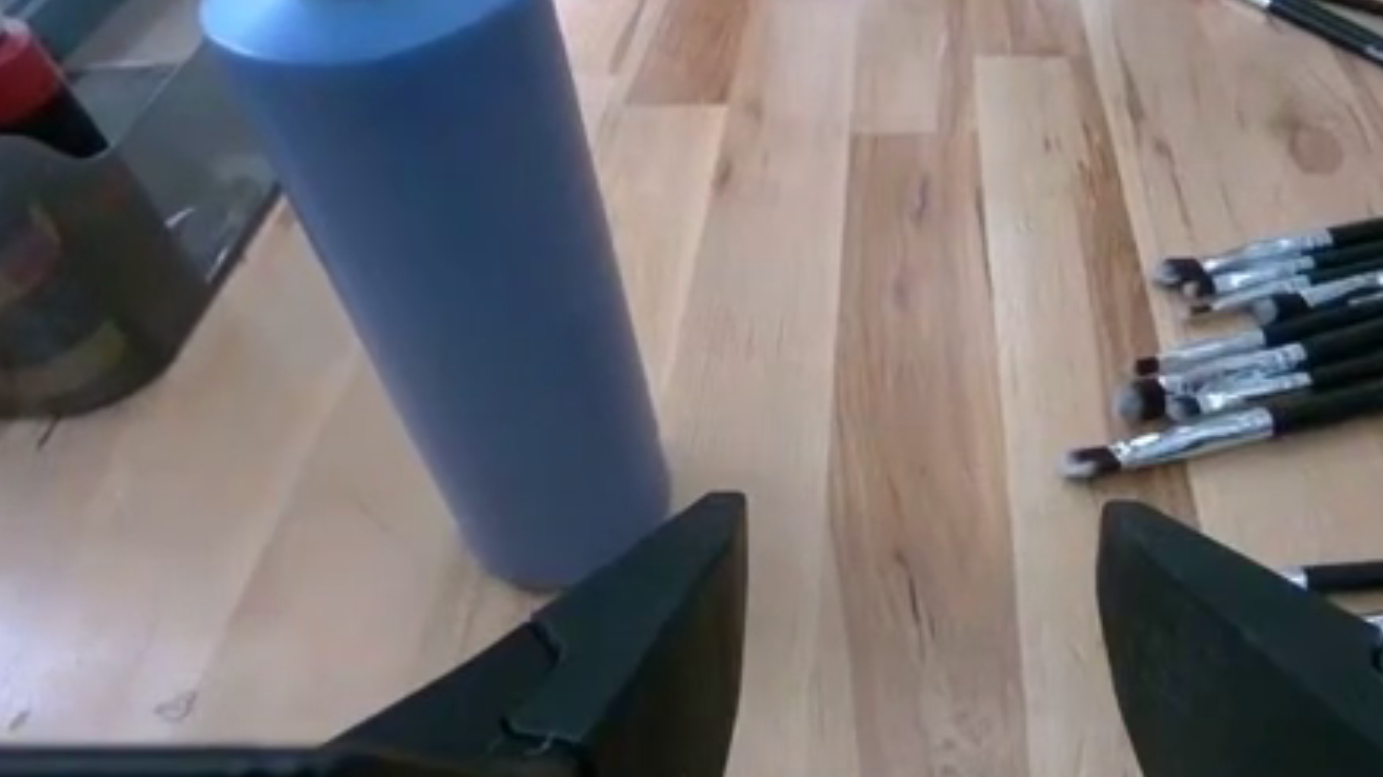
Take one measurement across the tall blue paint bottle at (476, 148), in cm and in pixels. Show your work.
Actual size ≈ 4.7 cm
Endpoints: (311, 233), (575, 98)
Size in pixels = √((575 − 311)² + (233 − 98)²) = 297 px
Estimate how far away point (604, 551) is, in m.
0.229
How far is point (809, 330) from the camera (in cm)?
28.9
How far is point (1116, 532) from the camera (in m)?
0.101
